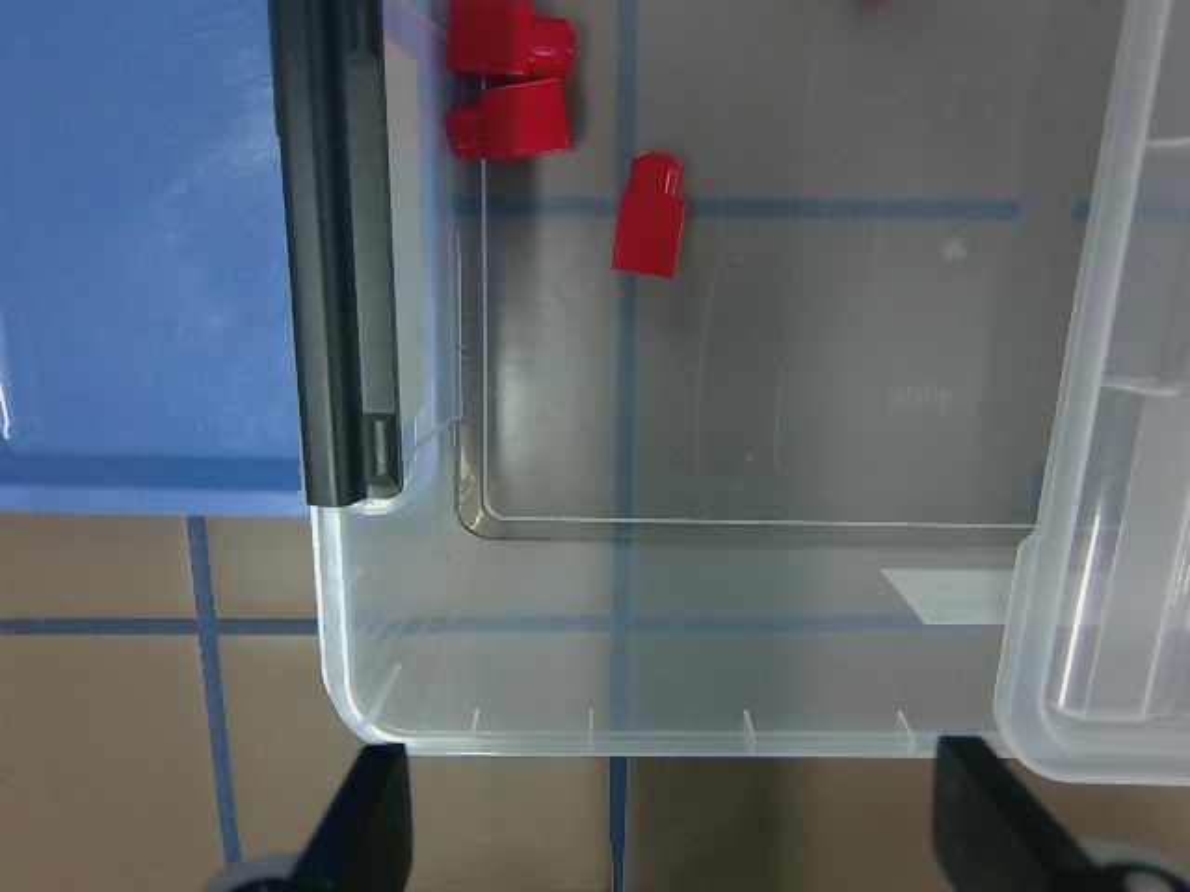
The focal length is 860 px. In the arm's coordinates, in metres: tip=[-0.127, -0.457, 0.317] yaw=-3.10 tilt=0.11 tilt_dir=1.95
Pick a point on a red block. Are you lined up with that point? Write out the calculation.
Red block: at (651, 222)
Going straight down, the gripper lands at: (605, 430)
Error right in the image ≈ 0.023 m
Error up in the image ≈ 0.109 m
Image right, in the arm's axes = (cos(yaw), sin(yaw)) = (cos(-3.10), sin(-3.10)) = (-0.999, -0.042)
Image up, in the arm's axes = (-sin(yaw), cos(yaw)) = (0.042, -0.999)
Move = error right × image right + error up × image up = 0.023 × (-0.999, -0.042) + 0.109 × (0.042, -0.999) = (-0.018, -0.110) m
Goal = tip + move = (-0.127, -0.457) + (-0.018, -0.110) = (-0.145, -0.567) m
Distance to move = √((-0.018)² + (-0.110)²) = 0.111 m
Lined up (within 0.02 m)? 0.111 ≥ 0.02, so no
